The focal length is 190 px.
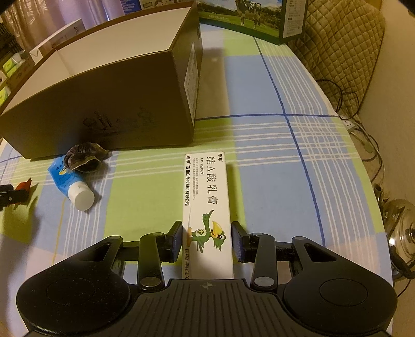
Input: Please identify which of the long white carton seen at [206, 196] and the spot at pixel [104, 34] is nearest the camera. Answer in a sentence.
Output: Checking the long white carton seen at [206, 196] against the spot at pixel [104, 34], the one with less depth is the long white carton seen at [206, 196].
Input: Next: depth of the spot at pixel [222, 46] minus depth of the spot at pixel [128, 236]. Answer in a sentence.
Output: The additional distance from the camera to the spot at pixel [222, 46], beyond the spot at pixel [128, 236], is 164 mm.
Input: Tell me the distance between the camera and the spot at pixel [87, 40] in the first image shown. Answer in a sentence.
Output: The spot at pixel [87, 40] in the first image shown lies at roughly 273 mm from the camera.
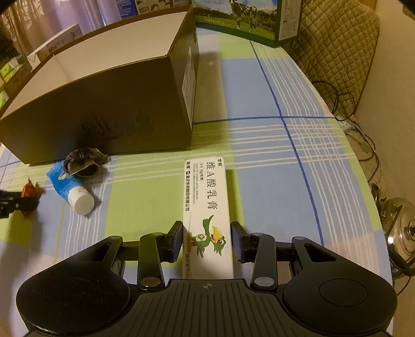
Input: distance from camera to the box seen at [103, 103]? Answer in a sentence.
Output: In this image, the depth of the box seen at [103, 103] is roughly 158 mm.
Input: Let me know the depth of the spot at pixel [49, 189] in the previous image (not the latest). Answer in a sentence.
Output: The depth at the spot at pixel [49, 189] in the previous image (not the latest) is 220 mm.
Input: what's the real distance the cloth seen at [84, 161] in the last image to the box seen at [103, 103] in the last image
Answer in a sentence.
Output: As the crow flies, the cloth seen at [84, 161] in the last image to the box seen at [103, 103] in the last image is 79 mm.
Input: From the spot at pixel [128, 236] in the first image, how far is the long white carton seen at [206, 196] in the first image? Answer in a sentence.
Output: Going straight from the spot at pixel [128, 236] in the first image to the long white carton seen at [206, 196] in the first image covers 97 mm.
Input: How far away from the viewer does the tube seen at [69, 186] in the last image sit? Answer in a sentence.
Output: From the lens, the tube seen at [69, 186] in the last image is about 191 mm away.
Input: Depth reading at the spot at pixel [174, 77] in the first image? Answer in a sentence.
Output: In camera coordinates, the spot at pixel [174, 77] in the first image has a depth of 141 mm.
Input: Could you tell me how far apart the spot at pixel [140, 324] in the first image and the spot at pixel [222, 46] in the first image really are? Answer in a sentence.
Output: The actual distance between the spot at pixel [140, 324] in the first image and the spot at pixel [222, 46] in the first image is close to 447 mm.
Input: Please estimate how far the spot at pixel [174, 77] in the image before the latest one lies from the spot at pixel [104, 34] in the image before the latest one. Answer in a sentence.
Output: From the spot at pixel [174, 77] in the image before the latest one to the spot at pixel [104, 34] in the image before the latest one it is 307 mm.
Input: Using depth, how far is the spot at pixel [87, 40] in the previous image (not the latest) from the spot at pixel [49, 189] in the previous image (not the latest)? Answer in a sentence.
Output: The segment joining the spot at pixel [87, 40] in the previous image (not the latest) and the spot at pixel [49, 189] in the previous image (not the latest) has a length of 314 mm.
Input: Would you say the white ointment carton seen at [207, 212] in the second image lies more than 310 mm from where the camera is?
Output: no
